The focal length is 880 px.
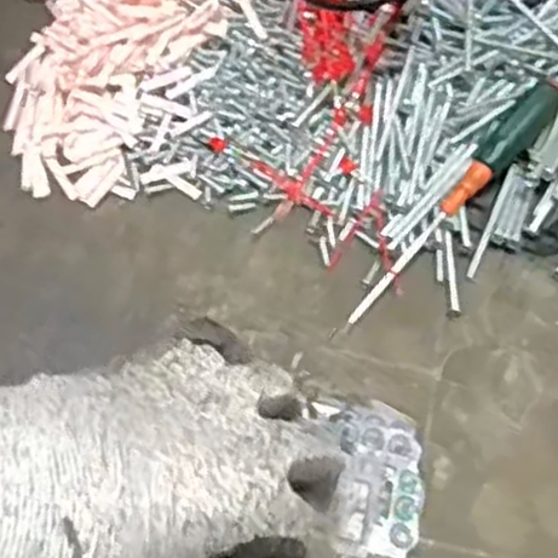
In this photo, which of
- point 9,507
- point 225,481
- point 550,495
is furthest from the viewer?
point 550,495

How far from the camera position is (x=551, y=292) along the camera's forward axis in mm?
389

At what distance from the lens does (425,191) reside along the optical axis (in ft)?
1.29

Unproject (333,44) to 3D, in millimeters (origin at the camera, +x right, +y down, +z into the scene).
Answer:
(25, -109, 403)

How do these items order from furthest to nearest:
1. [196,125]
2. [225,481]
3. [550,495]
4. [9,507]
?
[196,125], [550,495], [225,481], [9,507]

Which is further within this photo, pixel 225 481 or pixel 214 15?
pixel 214 15

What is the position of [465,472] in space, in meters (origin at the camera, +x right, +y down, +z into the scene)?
(0.073, 0.076, 0.365)

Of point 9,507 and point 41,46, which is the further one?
point 41,46

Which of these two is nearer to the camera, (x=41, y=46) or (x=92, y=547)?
(x=92, y=547)

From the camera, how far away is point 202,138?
404 mm

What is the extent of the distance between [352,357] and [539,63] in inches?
6.35

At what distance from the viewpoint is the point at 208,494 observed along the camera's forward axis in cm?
25.2

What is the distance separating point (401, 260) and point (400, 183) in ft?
0.12

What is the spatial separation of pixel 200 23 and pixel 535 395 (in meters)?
0.22

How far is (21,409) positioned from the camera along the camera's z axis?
0.24 metres

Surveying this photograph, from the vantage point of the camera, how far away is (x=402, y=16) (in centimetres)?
40.6

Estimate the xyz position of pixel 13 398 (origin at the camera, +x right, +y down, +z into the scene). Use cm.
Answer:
(-7.4, 3.3, 24.4)

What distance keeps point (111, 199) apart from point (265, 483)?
17.7cm

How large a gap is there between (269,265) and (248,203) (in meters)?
0.03

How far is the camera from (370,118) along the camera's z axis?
1.304ft

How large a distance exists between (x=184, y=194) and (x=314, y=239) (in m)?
0.06

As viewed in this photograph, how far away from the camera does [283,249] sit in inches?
15.49

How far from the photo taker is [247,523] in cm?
25.8
